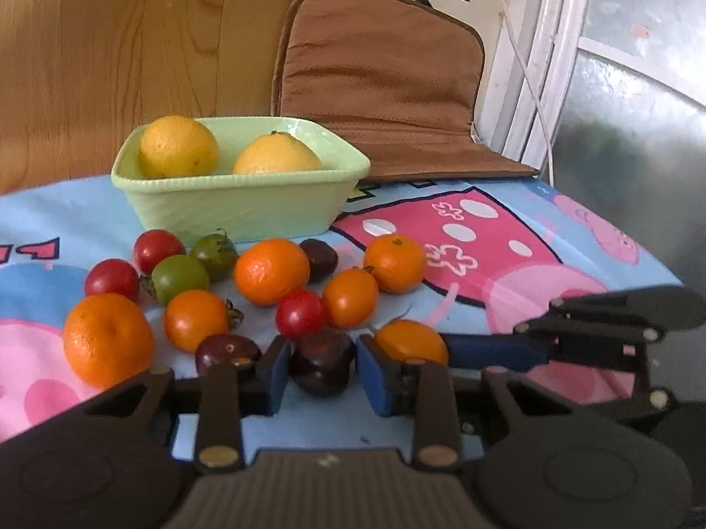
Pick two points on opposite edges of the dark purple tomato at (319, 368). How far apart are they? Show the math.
True size: about 2.9 cm
Edges: (315, 397), (327, 328)
Size in the image = sqrt((327 - 315)^2 + (397 - 328)^2) = 70 px
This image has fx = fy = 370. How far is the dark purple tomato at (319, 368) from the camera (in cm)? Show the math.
Distance from the camera = focal length * true size / size in the image = 370 * 2.9 / 70 = 15.3 cm
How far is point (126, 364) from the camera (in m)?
0.127
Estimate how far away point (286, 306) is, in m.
0.169
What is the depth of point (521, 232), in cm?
31.6
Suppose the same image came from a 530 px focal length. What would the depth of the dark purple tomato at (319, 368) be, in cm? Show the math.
Distance from the camera = focal length * true size / size in the image = 530 * 2.9 / 70 = 22.0 cm
